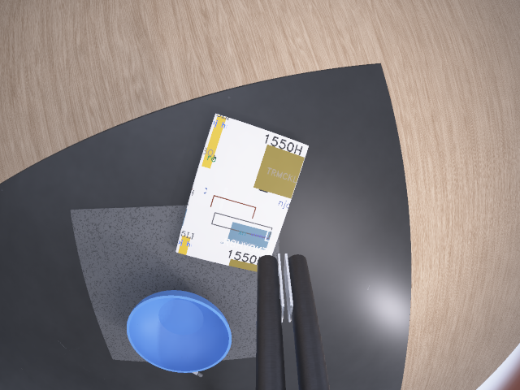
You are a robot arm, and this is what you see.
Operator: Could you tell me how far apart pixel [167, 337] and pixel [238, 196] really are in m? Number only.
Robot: 0.233
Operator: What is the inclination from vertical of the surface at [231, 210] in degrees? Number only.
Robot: 90
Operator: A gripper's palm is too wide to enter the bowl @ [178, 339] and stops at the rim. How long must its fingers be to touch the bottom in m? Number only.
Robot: 0.046
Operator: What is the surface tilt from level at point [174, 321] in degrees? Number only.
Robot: 0
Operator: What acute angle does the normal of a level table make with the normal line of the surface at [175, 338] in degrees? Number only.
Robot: 34
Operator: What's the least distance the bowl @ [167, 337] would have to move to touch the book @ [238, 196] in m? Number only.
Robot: 0.044
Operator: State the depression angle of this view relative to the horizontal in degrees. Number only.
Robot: 75
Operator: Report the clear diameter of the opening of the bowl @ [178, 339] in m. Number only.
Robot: 0.129
